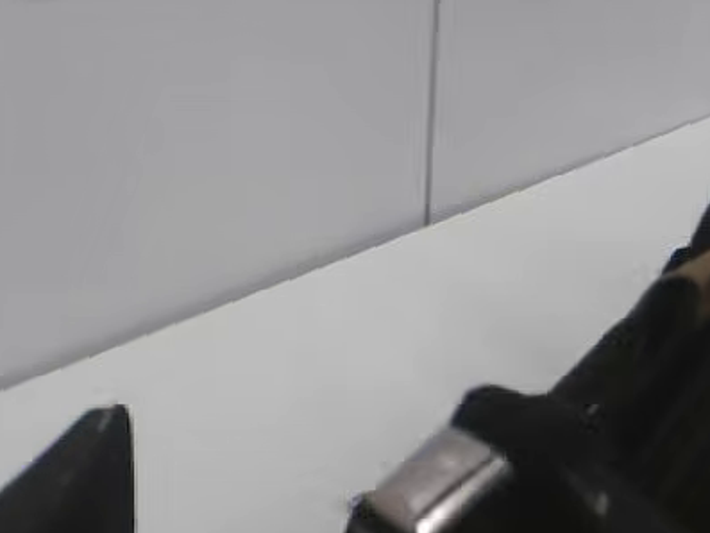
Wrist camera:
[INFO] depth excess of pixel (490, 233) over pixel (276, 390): 13.6cm.
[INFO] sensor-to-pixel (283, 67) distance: 52.0cm.
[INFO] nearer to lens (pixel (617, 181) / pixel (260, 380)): Pixel (260, 380).
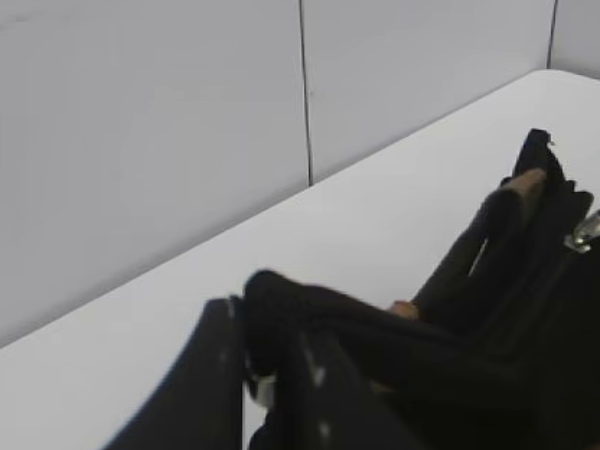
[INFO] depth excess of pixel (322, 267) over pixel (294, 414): 47.3cm.
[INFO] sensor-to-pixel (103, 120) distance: 49.4cm.
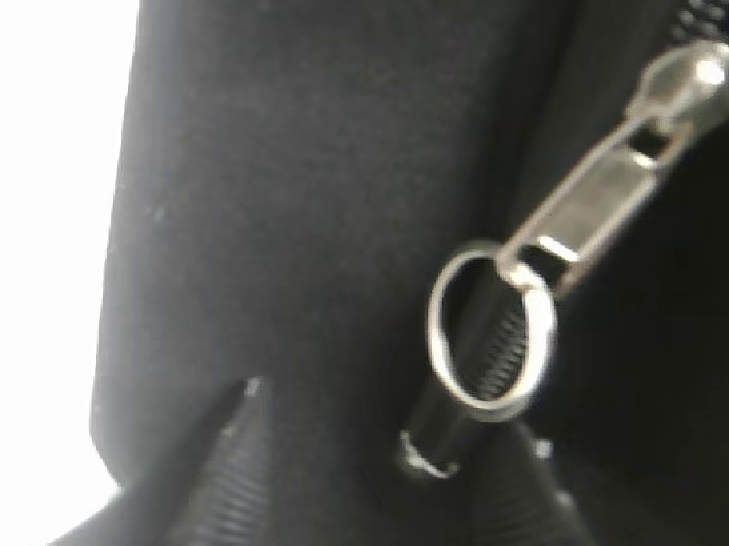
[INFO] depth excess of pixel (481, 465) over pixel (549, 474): 2.9cm.
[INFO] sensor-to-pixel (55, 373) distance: 16.9cm.
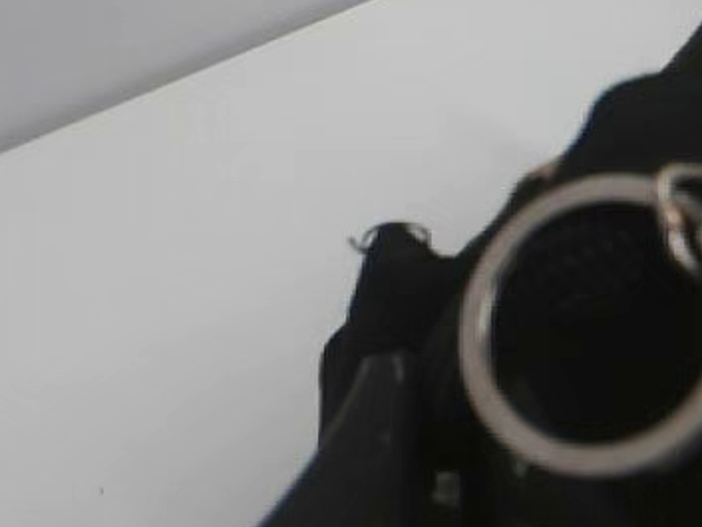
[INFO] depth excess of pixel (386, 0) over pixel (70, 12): 8.0cm.
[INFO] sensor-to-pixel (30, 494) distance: 32.5cm.
